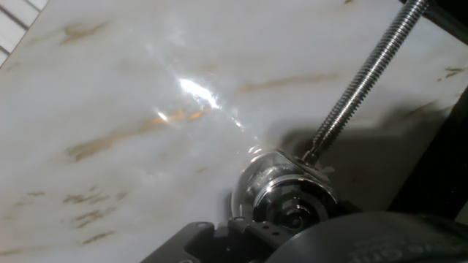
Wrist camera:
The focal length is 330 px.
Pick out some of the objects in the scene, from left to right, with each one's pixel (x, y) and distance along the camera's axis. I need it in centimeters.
- round chrome metal fixture: [276, 190]; 19.9 cm
- metal flexible hose: [374, 66]; 26.6 cm

